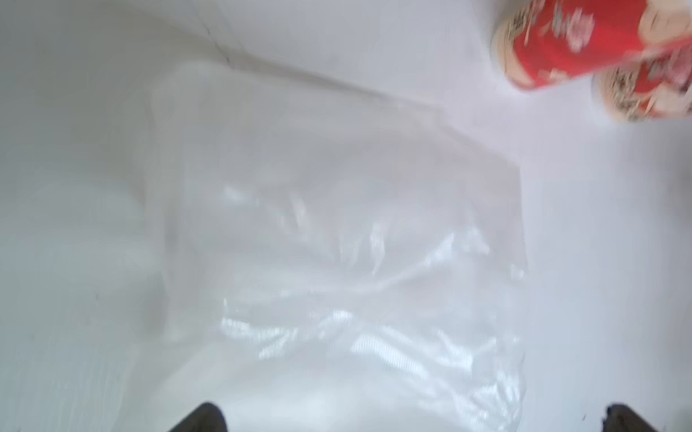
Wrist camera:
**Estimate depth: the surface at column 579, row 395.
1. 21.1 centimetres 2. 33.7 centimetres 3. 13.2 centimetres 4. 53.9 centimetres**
2. 33.7 centimetres

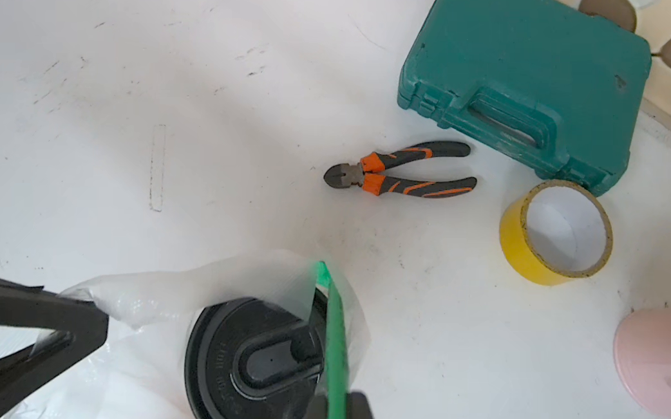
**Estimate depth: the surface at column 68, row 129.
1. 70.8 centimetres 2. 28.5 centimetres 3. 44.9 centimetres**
3. 44.9 centimetres

